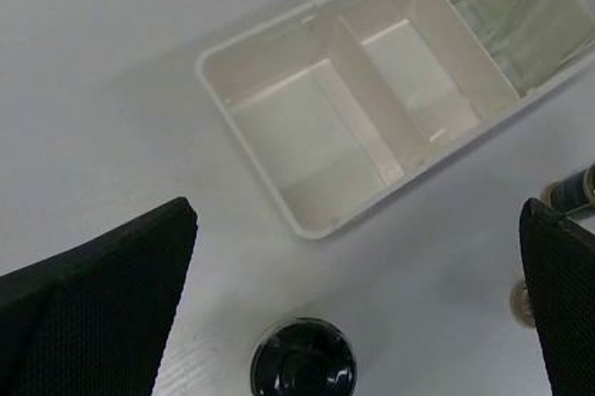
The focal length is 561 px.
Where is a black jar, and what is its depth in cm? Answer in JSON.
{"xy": [302, 372], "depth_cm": 28.5}
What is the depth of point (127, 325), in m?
0.109
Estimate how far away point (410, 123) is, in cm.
40.8
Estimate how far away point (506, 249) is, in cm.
46.3
